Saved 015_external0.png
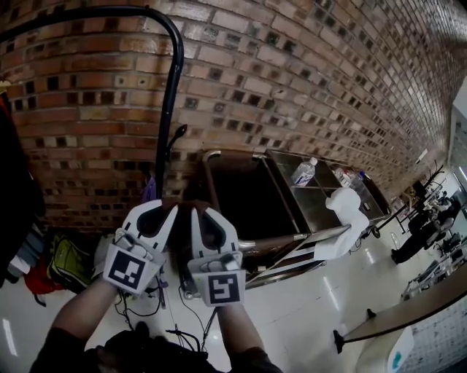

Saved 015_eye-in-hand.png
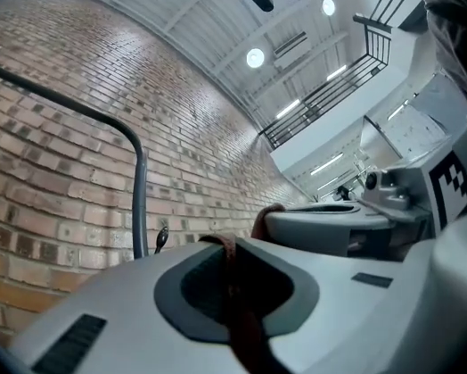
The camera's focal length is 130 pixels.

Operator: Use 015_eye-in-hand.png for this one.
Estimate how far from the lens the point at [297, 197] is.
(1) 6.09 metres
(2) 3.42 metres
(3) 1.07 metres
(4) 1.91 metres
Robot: 2
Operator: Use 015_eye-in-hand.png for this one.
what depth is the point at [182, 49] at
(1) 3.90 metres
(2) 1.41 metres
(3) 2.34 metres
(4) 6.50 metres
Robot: 3
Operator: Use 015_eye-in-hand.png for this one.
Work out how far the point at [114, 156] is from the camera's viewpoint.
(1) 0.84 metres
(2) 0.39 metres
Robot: 2
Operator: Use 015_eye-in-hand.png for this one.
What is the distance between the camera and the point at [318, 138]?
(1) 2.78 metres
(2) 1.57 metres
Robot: 1
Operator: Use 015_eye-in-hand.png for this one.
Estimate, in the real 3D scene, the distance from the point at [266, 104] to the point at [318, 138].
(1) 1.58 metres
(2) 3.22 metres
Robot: 2
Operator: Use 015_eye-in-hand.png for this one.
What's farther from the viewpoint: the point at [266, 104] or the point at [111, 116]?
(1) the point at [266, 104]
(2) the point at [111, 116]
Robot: 1
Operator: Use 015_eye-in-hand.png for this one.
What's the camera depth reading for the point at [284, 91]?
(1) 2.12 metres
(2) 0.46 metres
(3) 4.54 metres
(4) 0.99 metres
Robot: 3
